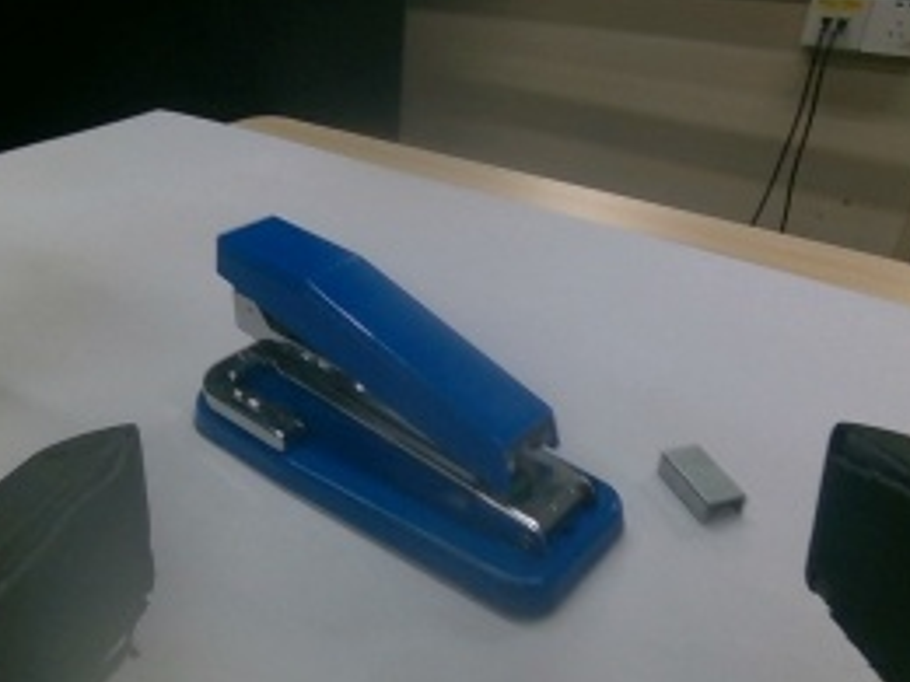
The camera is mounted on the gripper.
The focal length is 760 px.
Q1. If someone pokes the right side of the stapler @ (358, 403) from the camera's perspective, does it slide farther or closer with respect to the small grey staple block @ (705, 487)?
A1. farther

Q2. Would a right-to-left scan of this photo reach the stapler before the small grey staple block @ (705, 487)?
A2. no

